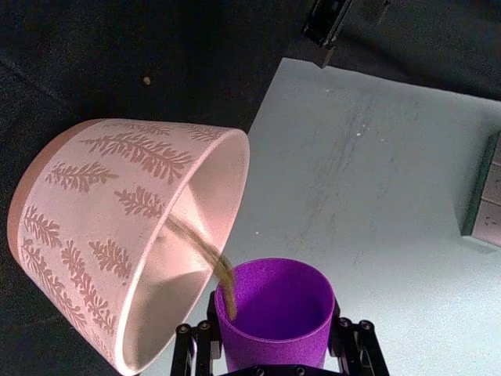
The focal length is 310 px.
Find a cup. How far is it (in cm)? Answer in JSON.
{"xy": [95, 199], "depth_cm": 12.1}
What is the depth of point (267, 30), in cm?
37.4
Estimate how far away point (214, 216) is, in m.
0.22
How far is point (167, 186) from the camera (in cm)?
11.6
